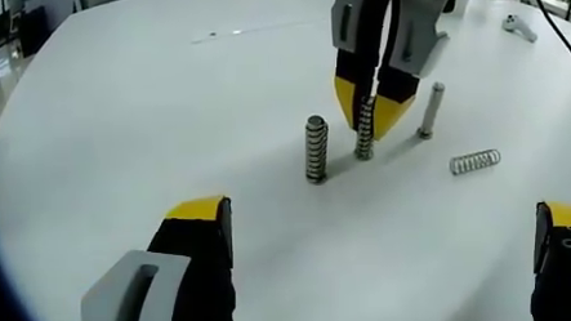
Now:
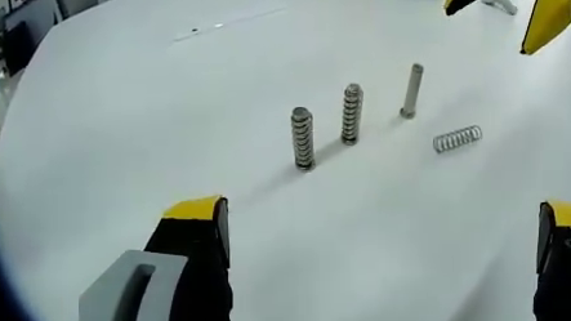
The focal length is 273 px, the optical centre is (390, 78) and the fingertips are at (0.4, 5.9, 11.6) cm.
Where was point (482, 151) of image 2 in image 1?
[499, 175]
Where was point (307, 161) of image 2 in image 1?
[318, 174]
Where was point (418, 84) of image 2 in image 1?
[437, 104]
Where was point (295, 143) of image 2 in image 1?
[308, 154]
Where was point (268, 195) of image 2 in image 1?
[277, 203]
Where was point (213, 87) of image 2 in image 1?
[227, 90]
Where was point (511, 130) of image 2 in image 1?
[528, 156]
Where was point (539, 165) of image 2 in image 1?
[554, 191]
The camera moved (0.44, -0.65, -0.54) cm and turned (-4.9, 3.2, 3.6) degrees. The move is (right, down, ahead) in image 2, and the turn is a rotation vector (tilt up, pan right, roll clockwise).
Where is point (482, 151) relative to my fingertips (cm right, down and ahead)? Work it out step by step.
Match in image 1: (499, 175)
Lens distortion: too large to triangulate
Depth by eye ~ 25.3 cm
Right of the camera ~ 9.1 cm
Down from the camera ~ 7.2 cm
From the fingertips = (right, down, depth) - fingertips = (9.1, 7.2, 25.3) - (0.4, 5.9, 11.6) = (8.7, 1.3, 13.7) cm
Between the fingers? no
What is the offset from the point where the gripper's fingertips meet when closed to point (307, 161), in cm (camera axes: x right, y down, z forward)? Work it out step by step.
Match in image 1: (318, 174)
Lens distortion: small
Without the rotation = (318, 174) rotated by (4.9, -3.2, -3.6) degrees = (309, 154)
Disparity in y = 154 - 161 = -7 px, too small to triangulate
Depth by eye ~ 20.2 cm
Right of the camera ~ -6.6 cm
Down from the camera ~ 6.6 cm
From the fingertips = (right, down, depth) - fingertips = (-6.6, 6.6, 20.2) - (0.4, 5.9, 11.6) = (-7.0, 0.7, 8.6) cm
Between the fingers? no
